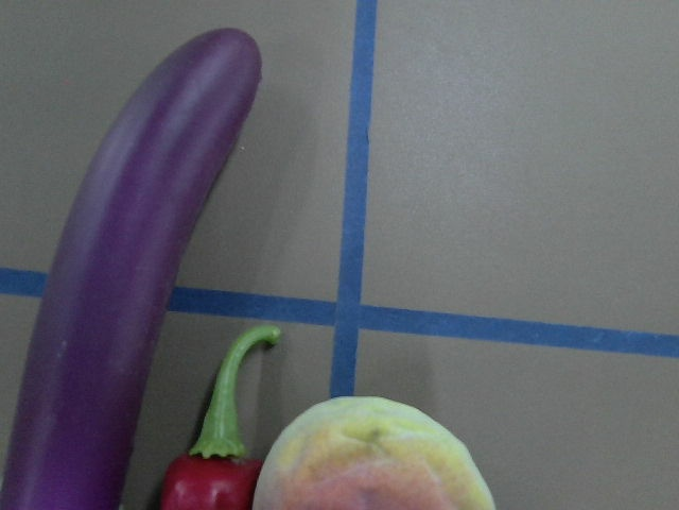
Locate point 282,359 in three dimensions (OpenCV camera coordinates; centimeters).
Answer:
(-2.3, 4.2, 19.4)

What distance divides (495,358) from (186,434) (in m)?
0.127

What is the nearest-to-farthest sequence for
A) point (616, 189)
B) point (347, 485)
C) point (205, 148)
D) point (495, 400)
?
point (347, 485), point (205, 148), point (495, 400), point (616, 189)

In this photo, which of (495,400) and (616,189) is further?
(616,189)

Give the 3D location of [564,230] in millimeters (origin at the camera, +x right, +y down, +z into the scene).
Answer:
(102, -11, 222)

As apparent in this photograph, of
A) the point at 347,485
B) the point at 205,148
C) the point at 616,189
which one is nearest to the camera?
the point at 347,485

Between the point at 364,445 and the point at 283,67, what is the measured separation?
0.553 feet

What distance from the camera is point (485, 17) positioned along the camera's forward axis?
0.244m

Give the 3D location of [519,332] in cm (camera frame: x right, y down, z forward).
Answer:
(7.7, 3.4, 20.9)

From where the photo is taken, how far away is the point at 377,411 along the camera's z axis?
144 millimetres

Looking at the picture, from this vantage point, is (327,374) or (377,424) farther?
(327,374)

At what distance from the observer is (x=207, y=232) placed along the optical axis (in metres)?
0.203

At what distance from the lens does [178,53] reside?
7.41 inches

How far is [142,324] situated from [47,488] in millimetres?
54

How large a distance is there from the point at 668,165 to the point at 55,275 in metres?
0.268

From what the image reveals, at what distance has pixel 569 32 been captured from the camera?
24.7 centimetres

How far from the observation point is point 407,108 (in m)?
0.227

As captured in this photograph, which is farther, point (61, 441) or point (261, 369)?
point (261, 369)

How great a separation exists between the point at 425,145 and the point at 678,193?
0.409 feet

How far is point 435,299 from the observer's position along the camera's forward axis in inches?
8.18

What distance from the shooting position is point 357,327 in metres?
0.201

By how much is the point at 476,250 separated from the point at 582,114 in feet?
0.297

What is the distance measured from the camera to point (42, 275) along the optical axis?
7.53 inches
